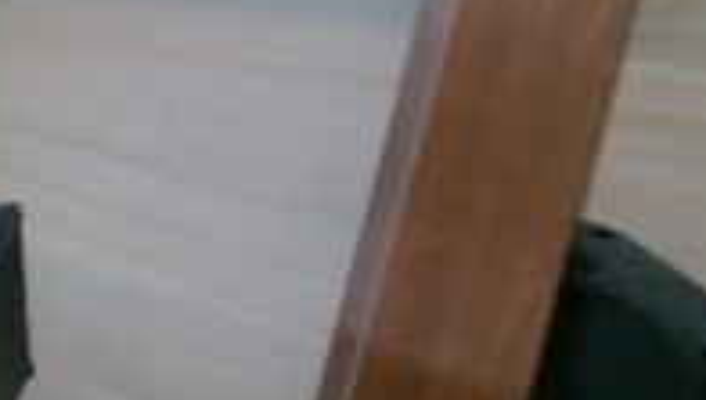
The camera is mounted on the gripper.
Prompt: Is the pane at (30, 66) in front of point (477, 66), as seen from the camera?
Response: no

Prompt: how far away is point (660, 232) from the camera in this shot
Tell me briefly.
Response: It's 16.7 cm away.

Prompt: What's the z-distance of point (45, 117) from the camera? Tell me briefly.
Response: 21.6 cm.

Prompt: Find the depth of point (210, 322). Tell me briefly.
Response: About 17.4 cm from the camera.

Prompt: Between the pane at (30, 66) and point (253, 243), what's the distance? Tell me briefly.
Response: It comes to 10.1 cm.

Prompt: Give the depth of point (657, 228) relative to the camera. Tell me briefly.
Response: Roughly 16.7 cm from the viewpoint.

